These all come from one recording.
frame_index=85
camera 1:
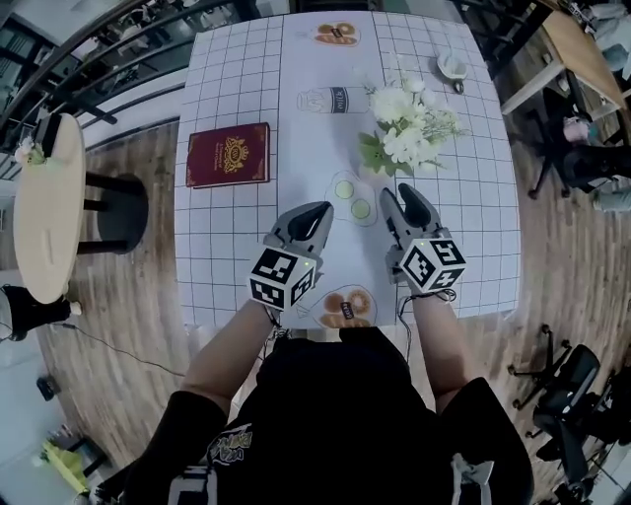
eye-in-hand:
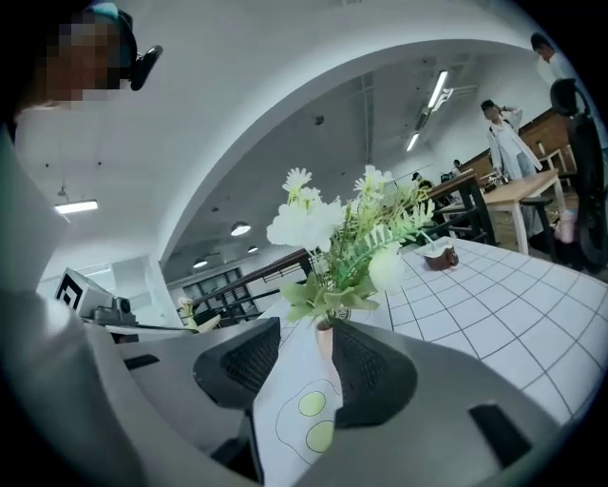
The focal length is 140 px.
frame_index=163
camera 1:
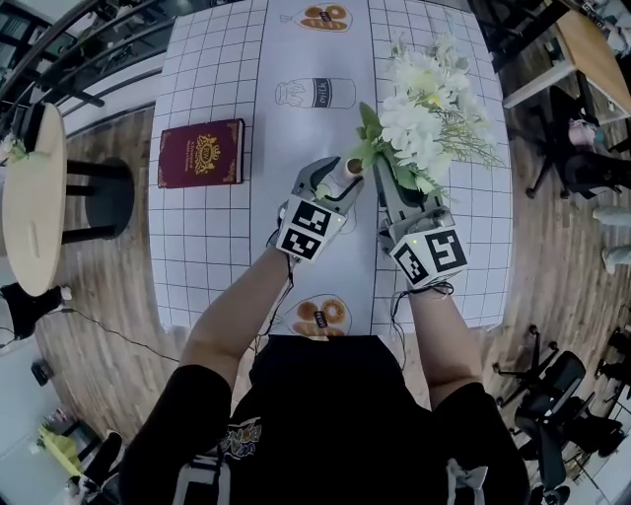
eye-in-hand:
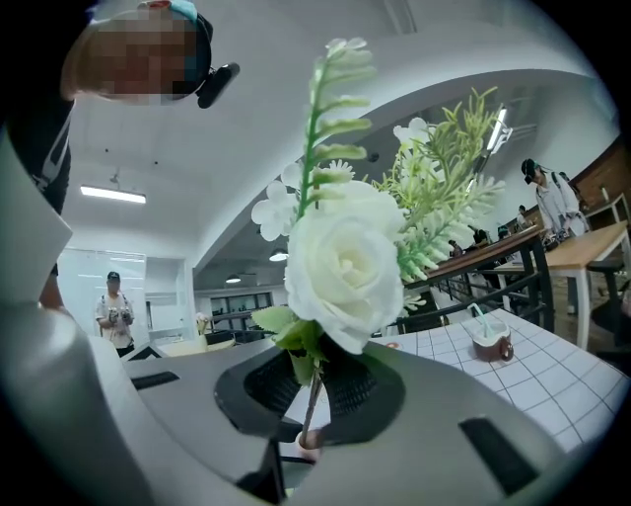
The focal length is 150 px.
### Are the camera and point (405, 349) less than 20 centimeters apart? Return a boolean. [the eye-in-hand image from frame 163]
false

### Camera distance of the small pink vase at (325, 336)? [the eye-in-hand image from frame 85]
around 16 centimeters

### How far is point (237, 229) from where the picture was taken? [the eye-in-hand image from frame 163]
around 195 centimeters

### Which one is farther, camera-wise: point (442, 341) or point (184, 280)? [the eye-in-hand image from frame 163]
point (184, 280)

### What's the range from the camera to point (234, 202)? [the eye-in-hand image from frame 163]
around 177 centimeters

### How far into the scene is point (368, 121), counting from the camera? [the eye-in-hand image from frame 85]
around 268 centimeters

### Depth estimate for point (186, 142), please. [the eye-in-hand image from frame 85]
around 126 centimeters

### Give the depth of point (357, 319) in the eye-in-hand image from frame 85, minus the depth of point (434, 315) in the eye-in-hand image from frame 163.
-27 centimeters

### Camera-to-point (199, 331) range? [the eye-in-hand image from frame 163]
around 90 centimeters

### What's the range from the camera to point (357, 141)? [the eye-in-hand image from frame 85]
around 332 centimeters

